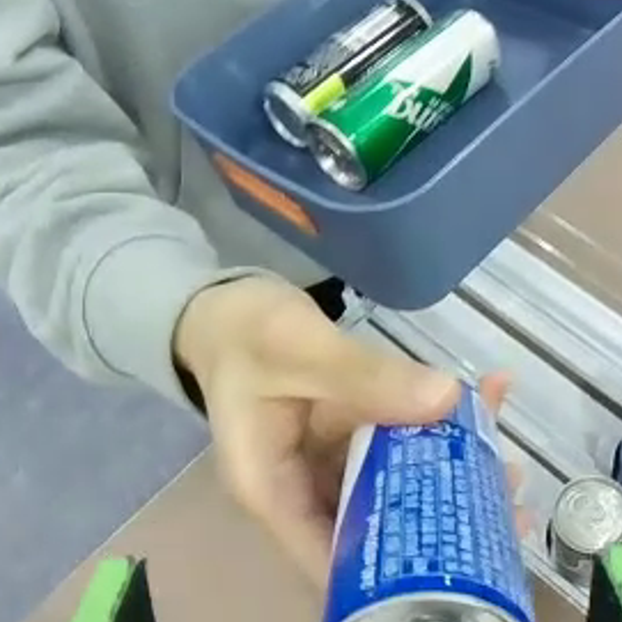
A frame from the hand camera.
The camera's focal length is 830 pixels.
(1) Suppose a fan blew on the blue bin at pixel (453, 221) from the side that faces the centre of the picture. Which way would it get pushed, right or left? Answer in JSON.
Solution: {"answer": "right"}
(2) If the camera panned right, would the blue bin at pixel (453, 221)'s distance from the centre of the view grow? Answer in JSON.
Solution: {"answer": "no"}
